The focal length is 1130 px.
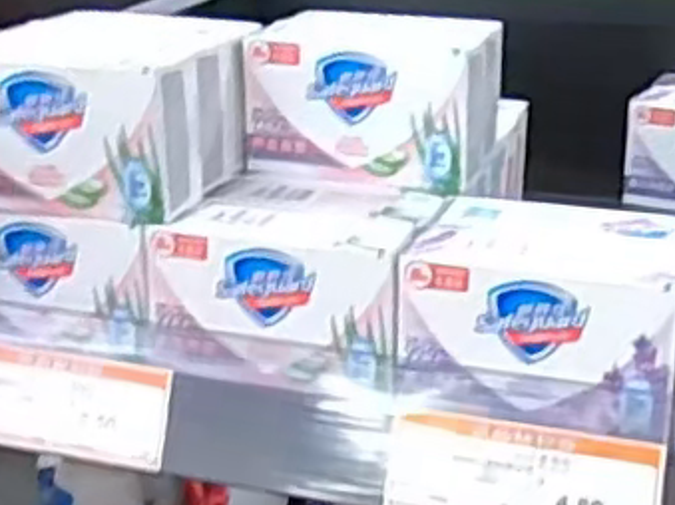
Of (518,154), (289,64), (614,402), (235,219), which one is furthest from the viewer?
(518,154)

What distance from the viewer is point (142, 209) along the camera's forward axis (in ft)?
1.403

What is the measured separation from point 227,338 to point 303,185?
0.262 feet

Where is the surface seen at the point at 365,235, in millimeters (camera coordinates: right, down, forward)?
(10, -6, 419)

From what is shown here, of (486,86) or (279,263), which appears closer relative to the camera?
(279,263)

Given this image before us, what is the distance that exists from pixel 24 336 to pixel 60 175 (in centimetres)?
7.3

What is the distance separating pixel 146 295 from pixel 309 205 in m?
0.073

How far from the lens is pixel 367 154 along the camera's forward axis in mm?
477

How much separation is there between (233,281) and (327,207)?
0.168ft

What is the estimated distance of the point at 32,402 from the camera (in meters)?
0.456

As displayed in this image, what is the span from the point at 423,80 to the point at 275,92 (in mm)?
66

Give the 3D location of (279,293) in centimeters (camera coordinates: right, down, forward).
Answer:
(-2.1, 1.5, 42.2)

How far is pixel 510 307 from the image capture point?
394 millimetres

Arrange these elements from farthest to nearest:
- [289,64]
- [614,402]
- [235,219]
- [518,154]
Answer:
[518,154] → [289,64] → [235,219] → [614,402]

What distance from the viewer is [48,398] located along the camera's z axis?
455 mm

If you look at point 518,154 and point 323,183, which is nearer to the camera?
point 323,183

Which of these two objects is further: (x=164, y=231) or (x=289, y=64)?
(x=289, y=64)

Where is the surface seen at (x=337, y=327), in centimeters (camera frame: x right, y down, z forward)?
(0.0, 2.7, 41.8)

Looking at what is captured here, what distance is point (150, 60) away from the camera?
416 millimetres

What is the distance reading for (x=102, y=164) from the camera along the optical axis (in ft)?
1.402

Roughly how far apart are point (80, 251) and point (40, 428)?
0.233 ft

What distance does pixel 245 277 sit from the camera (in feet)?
1.391

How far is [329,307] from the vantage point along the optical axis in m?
0.417
